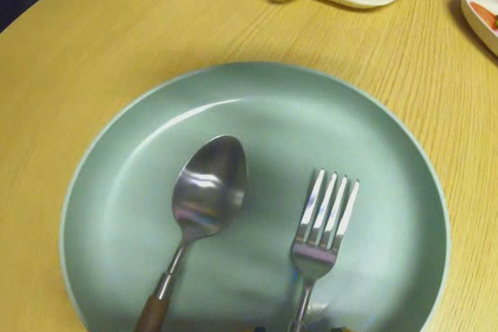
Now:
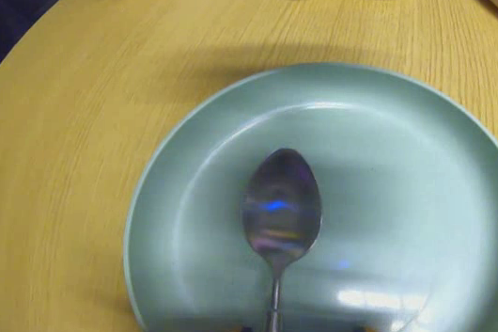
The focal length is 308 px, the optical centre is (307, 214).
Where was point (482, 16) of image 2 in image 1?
[454, 38]
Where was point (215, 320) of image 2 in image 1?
[132, 288]
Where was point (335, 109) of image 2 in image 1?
[279, 106]
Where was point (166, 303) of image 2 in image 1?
[92, 267]
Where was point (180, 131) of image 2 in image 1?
[134, 110]
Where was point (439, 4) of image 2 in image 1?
[413, 22]
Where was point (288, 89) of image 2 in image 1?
[240, 83]
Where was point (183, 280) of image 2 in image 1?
[110, 247]
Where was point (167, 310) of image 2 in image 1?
[92, 275]
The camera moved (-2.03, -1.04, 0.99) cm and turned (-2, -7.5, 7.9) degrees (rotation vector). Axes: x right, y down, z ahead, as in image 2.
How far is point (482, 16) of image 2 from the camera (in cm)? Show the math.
Same point in image 1: (454, 38)
Lens distortion: too large to triangulate
Depth by eye: about 19.3 cm
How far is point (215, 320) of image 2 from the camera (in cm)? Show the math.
Same point in image 1: (132, 288)
Lens distortion: too large to triangulate
Depth by eye: about 14.2 cm
